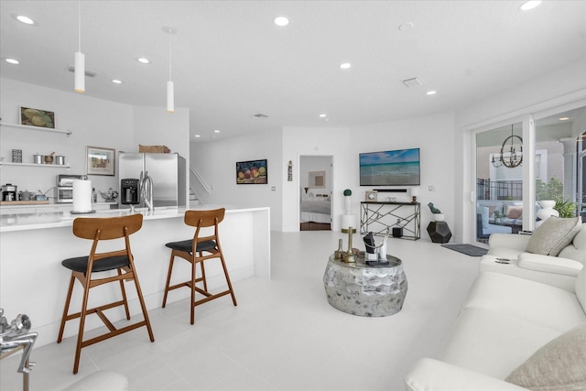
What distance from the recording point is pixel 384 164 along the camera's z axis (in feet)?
23.2

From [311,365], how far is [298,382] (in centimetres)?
19

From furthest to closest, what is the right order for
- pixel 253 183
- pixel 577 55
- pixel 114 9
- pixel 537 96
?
pixel 253 183
pixel 537 96
pixel 577 55
pixel 114 9

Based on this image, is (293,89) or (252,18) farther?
(293,89)

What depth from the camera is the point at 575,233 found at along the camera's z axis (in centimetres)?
271

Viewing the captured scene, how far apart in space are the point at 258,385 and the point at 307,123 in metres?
6.19

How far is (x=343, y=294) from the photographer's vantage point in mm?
2654

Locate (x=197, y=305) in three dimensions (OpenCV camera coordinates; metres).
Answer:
(-0.88, 1.02, 2.66)

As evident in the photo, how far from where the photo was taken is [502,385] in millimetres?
814

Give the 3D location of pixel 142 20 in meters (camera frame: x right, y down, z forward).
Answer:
(-1.45, -1.69, 2.77)

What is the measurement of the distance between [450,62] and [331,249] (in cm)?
349

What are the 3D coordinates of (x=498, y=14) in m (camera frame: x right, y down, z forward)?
(1.94, -1.71, 2.71)

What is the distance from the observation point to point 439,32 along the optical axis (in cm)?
300

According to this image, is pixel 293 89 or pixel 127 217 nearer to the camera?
pixel 127 217

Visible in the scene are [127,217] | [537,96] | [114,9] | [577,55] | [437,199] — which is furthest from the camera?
[437,199]

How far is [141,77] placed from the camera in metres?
4.13

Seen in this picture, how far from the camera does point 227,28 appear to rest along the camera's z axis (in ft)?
9.66

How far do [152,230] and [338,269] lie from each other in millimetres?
1848

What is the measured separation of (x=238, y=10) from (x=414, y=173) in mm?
5362

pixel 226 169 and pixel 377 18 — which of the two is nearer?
pixel 377 18

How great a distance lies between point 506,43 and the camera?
128 inches

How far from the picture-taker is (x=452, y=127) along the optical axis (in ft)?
20.0

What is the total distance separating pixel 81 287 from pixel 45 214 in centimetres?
80
